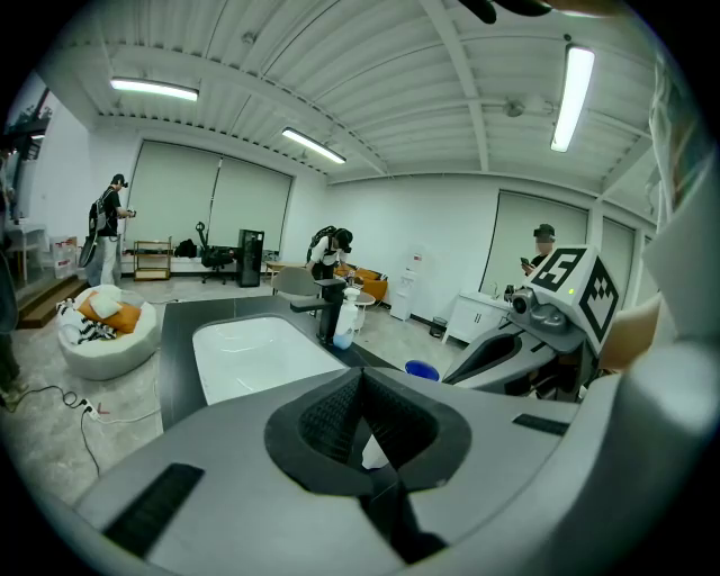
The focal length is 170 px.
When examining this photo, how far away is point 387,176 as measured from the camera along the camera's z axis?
3.306m

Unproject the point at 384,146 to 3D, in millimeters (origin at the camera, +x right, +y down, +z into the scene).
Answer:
(443, -2550, 2601)

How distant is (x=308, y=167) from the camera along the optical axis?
3982 mm

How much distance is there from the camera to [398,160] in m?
2.976

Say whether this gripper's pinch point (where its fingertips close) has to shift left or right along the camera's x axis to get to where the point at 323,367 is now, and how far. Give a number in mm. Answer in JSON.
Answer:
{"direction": "left", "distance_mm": 107}

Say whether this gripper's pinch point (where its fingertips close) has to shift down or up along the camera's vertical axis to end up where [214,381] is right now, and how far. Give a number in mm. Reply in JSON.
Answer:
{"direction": "down", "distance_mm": 174}

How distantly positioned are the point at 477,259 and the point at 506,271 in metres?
0.535

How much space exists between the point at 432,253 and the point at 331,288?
290.5 cm

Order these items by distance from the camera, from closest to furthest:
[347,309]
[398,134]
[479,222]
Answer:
1. [347,309]
2. [398,134]
3. [479,222]

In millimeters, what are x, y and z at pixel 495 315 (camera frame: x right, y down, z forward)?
(1894, 415, 2005)

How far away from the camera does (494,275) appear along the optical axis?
240.1 centimetres

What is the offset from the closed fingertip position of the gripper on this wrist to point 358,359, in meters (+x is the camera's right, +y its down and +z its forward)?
(-0.012, 0.148, 0.335)

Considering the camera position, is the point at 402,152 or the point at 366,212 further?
the point at 366,212

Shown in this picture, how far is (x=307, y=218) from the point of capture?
14.535ft

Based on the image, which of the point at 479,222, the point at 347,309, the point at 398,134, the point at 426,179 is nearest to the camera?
the point at 347,309

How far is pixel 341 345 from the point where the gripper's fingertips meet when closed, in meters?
0.377

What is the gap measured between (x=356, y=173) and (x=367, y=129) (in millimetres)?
1638

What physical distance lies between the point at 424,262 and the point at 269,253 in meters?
3.734

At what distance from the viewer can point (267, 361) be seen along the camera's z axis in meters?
0.462

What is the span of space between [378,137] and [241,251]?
10.533 ft

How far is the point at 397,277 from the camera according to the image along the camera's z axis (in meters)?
3.374

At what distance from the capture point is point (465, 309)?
2253 mm

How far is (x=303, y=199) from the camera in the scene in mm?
4178

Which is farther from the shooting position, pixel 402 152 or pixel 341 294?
pixel 402 152

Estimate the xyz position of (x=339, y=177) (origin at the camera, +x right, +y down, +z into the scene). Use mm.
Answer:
(-558, -2934, 4129)

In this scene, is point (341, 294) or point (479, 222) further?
point (479, 222)

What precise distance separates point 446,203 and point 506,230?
1157mm
